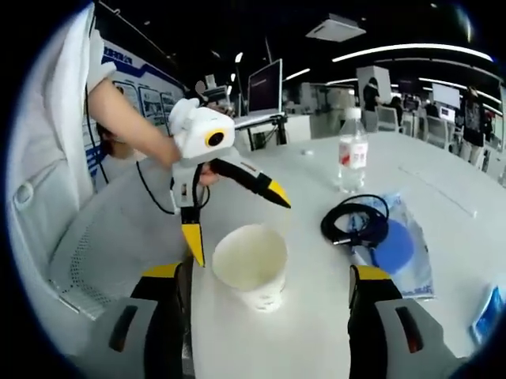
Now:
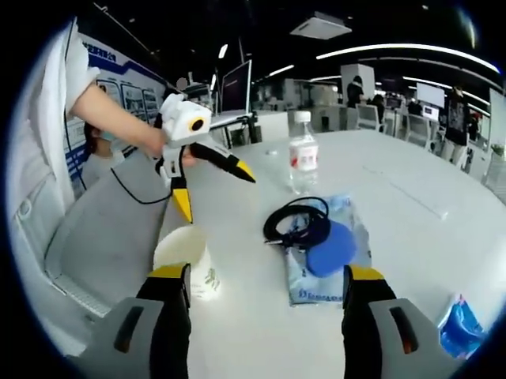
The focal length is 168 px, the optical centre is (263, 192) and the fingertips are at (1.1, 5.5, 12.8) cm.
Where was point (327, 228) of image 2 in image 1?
[387, 225]
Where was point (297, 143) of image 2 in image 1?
[349, 139]
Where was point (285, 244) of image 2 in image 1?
[351, 243]
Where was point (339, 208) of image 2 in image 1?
[391, 206]
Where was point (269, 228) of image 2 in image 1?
[329, 227]
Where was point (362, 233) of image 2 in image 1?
[416, 229]
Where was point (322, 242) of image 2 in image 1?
[384, 240]
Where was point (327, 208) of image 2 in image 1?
[386, 206]
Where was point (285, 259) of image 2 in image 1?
[351, 258]
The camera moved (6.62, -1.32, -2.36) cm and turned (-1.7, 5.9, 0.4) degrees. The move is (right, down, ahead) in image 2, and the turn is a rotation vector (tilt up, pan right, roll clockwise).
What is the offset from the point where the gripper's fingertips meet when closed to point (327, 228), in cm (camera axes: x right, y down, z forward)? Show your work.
In image 1: (387, 225)
Lens distortion: too large to triangulate
Depth ~ 24.4 cm
Right of the camera ~ 10.0 cm
Down from the camera ~ 5.5 cm
Offset = (right, down, depth) - fingertips = (10.0, 5.5, 24.4) - (1.1, 5.5, 12.8) = (8.9, 0.0, 11.6) cm
Between the fingers? no
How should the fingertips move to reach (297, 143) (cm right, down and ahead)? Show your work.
In image 1: (349, 139)
Lens distortion: too large to triangulate
Depth ~ 30.6 cm
Right of the camera ~ 6.4 cm
Down from the camera ~ -9.5 cm
Offset = (right, down, depth) - fingertips = (6.4, -9.5, 30.6) - (1.1, 5.5, 12.8) = (5.3, -15.0, 17.8) cm
Between the fingers? no
